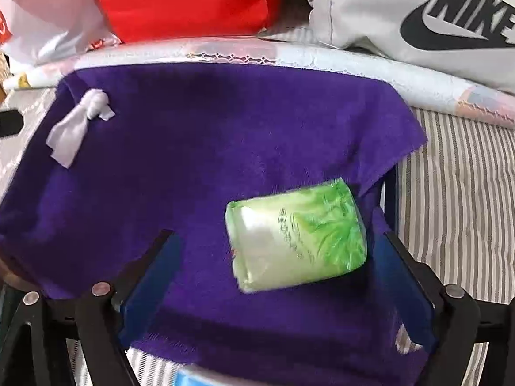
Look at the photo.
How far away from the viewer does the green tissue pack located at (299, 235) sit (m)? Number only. 0.148
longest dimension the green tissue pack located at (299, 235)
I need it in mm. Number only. 78
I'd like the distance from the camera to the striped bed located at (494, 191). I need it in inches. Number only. 7.1
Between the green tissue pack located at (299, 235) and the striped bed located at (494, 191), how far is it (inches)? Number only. 7.1
